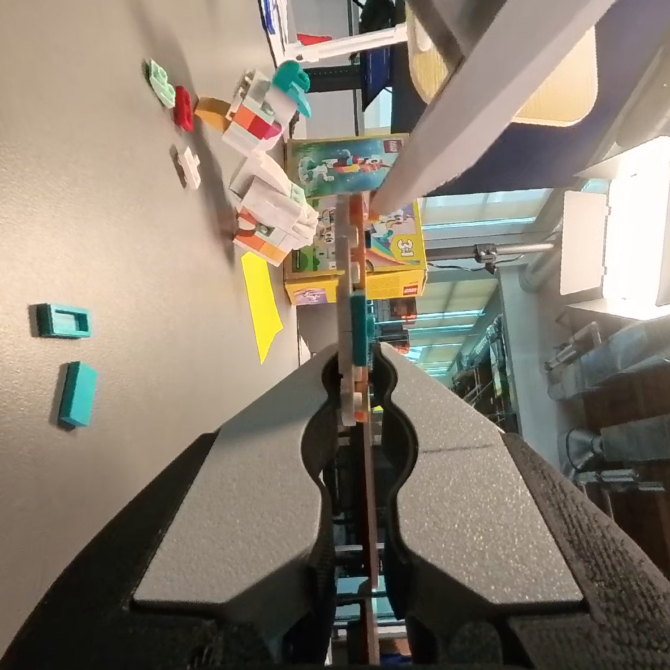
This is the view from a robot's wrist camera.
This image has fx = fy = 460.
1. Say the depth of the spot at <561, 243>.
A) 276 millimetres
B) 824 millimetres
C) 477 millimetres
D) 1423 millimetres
B)
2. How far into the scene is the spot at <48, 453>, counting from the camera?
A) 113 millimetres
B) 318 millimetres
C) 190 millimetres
A)
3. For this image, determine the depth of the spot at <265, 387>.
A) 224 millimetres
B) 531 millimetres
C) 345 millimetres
C)
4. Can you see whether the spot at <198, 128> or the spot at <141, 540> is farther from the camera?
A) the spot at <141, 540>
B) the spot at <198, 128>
B)
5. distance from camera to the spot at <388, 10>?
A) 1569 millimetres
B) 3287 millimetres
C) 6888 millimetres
A)
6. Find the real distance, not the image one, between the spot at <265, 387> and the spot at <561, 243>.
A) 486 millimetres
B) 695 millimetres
B)
